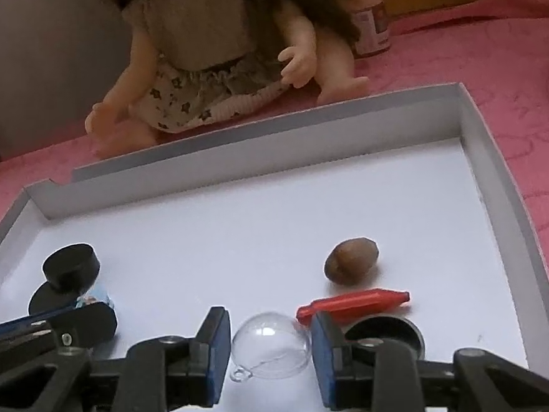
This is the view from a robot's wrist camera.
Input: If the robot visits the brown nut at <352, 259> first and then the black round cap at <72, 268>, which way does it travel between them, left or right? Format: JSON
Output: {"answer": "left"}
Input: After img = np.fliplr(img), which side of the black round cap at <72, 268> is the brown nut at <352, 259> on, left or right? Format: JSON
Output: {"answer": "left"}
